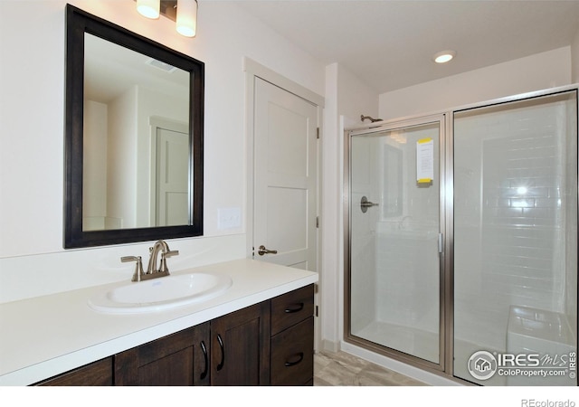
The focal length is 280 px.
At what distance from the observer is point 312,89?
7.36ft

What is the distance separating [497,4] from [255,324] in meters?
2.16

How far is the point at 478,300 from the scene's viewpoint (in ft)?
7.86

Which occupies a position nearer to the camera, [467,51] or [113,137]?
[113,137]

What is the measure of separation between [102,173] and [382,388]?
1.26 metres

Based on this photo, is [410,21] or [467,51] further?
[467,51]

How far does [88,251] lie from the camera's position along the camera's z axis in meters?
1.11

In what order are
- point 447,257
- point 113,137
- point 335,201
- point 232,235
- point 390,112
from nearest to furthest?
point 113,137
point 232,235
point 447,257
point 335,201
point 390,112

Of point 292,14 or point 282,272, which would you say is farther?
point 292,14

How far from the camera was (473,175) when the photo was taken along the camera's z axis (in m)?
2.40

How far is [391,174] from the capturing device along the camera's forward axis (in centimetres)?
256

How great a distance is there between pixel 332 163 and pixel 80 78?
172 cm

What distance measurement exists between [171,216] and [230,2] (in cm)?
128

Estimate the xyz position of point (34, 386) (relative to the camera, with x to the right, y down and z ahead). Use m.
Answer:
(-0.56, 0.40, 0.62)

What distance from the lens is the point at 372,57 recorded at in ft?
7.40

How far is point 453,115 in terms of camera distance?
77.3 inches

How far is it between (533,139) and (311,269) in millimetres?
1970

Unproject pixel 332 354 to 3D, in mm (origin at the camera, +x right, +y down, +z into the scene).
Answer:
(344, 1212, 2264)

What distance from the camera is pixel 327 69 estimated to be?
238 centimetres

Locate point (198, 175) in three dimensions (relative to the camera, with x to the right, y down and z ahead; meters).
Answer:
(-0.47, -0.14, 1.47)

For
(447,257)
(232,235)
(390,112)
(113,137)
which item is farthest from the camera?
(390,112)

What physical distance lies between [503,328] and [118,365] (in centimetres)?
270

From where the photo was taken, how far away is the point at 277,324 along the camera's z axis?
120 centimetres
